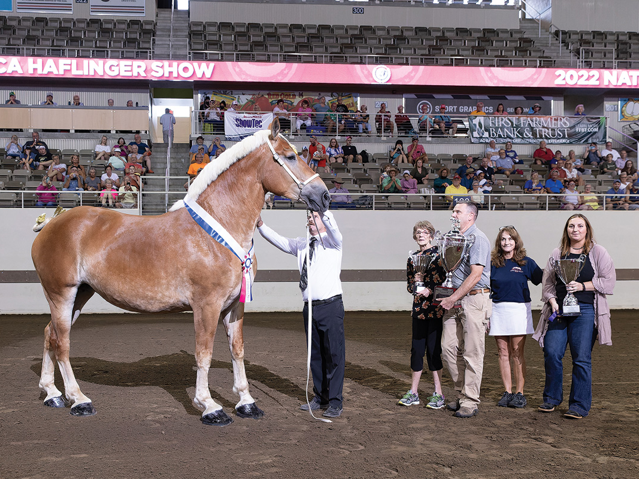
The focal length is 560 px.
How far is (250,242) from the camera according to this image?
5100 mm

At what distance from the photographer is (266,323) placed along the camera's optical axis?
1138cm

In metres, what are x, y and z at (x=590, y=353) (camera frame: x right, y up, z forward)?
(2.57, -1.08, 5.31)

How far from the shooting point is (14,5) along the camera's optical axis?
77.2 ft

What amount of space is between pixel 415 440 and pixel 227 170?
2851 mm

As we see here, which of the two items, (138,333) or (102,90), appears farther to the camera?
(102,90)

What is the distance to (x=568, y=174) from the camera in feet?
52.6

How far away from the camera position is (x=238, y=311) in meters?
5.20

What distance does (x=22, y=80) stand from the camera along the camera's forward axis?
69.1 feet

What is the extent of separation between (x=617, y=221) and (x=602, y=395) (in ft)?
28.2

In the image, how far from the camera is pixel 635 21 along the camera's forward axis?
26200 mm

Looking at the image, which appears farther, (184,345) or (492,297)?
(184,345)

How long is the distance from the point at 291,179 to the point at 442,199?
371 inches

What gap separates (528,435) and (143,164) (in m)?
13.3

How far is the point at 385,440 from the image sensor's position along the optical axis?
15.3 feet

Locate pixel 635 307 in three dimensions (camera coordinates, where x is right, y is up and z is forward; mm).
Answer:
(7661, -1647, 13556)

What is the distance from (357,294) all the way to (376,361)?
17.4ft

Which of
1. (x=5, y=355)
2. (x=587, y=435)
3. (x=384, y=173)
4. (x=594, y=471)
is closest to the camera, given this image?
(x=594, y=471)

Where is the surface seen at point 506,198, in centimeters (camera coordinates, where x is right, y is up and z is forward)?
(458, 101, 1369)

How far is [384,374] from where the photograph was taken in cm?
707

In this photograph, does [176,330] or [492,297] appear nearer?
[492,297]

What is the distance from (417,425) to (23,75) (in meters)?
19.5

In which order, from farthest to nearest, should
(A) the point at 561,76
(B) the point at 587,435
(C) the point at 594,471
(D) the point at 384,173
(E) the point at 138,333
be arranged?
(A) the point at 561,76 > (D) the point at 384,173 > (E) the point at 138,333 > (B) the point at 587,435 > (C) the point at 594,471
